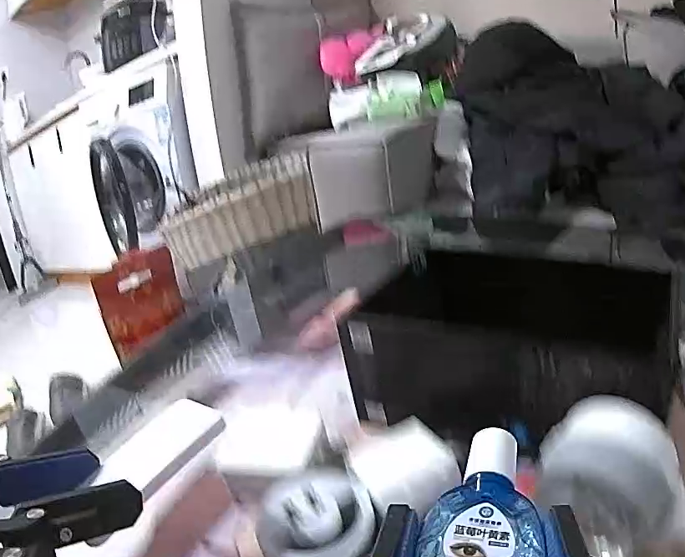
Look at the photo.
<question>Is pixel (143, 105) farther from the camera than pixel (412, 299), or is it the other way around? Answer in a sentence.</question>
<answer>I'd go with pixel (143, 105).</answer>
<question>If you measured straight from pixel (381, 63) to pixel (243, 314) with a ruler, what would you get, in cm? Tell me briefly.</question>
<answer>About 105.9 centimeters apart.</answer>
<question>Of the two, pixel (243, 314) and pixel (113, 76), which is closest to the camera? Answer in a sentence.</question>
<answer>That would be pixel (243, 314).</answer>
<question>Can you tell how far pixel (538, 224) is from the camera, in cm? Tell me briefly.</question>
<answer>62.5 centimeters.</answer>
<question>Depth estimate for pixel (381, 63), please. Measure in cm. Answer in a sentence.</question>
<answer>It's roughly 133.2 centimeters from the lens.</answer>
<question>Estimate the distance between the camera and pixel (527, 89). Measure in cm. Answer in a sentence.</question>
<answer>It's 107.6 centimeters away.</answer>
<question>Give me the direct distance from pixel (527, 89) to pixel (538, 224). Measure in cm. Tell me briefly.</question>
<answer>Estimated: 60.7 centimeters.</answer>
